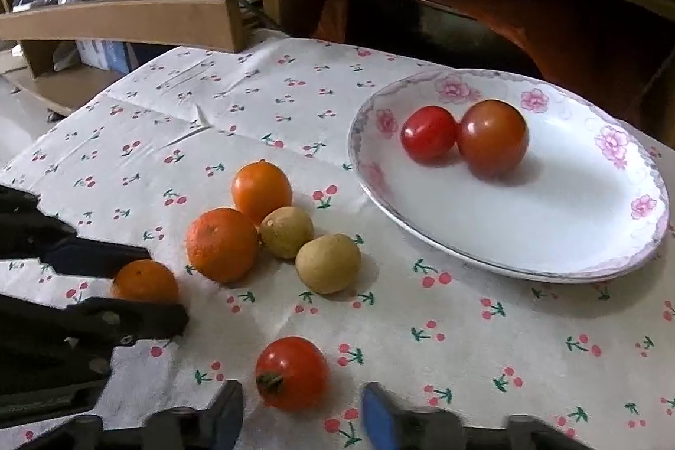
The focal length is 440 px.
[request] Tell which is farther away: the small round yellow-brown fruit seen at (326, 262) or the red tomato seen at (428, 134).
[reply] red tomato
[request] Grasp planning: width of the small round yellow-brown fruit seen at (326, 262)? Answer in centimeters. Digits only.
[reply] 2.9
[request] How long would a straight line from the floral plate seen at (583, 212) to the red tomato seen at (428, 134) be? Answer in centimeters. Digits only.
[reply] 10.0
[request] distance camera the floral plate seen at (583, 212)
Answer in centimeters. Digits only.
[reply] 21.0
